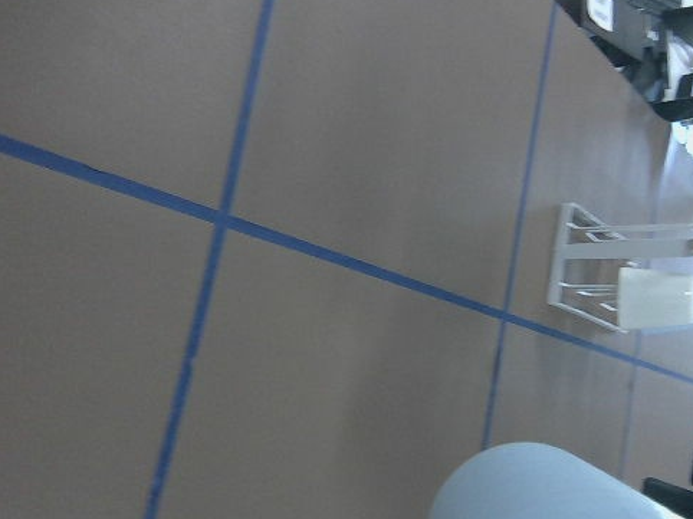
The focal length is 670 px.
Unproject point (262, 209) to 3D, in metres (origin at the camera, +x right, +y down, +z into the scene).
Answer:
(-0.063, -0.038, 0.512)

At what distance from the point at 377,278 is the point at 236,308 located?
0.507 ft

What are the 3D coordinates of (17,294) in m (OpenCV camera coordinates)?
(-0.185, 0.020, 0.390)

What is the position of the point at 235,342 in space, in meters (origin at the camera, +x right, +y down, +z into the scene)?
(-0.081, 0.061, 0.493)

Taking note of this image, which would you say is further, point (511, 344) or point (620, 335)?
point (620, 335)

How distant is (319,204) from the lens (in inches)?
21.81

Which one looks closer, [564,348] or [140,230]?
[140,230]

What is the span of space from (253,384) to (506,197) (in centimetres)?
39.2

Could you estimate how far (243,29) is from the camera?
502mm

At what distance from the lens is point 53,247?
0.404 metres

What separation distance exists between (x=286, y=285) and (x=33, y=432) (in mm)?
205

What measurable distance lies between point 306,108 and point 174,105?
0.119 metres

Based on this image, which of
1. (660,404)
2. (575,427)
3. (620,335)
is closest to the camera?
(575,427)

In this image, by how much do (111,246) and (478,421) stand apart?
1.476 feet

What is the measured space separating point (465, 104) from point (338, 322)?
28.5 centimetres

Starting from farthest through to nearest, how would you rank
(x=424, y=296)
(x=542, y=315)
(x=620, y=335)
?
(x=620, y=335) → (x=542, y=315) → (x=424, y=296)

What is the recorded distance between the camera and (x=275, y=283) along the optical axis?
1.707 ft

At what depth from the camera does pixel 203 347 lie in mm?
474

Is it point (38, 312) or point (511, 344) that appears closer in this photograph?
point (38, 312)

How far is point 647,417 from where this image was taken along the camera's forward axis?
106.9 cm

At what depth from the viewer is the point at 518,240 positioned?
774 mm

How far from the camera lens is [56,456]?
40.3 cm

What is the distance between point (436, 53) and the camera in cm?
66.4
